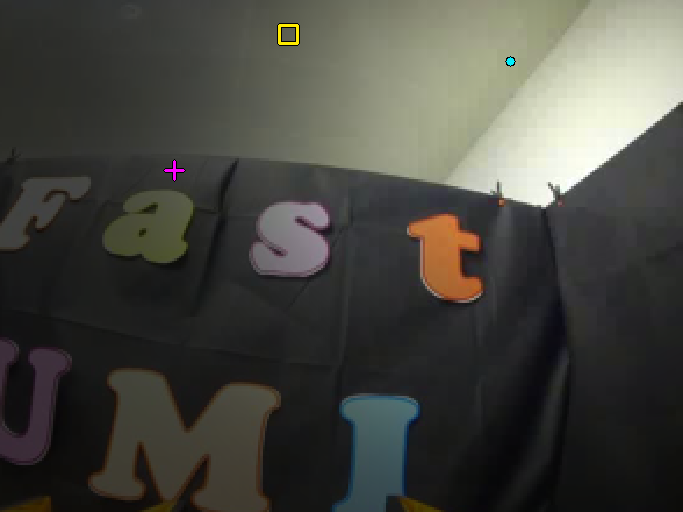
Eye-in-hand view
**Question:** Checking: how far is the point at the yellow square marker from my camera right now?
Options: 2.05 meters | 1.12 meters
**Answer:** 2.05 meters

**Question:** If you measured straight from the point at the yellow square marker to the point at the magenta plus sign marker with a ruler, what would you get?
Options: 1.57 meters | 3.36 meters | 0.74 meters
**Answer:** 1.57 meters

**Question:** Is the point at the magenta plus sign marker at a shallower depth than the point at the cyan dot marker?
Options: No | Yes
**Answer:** Yes

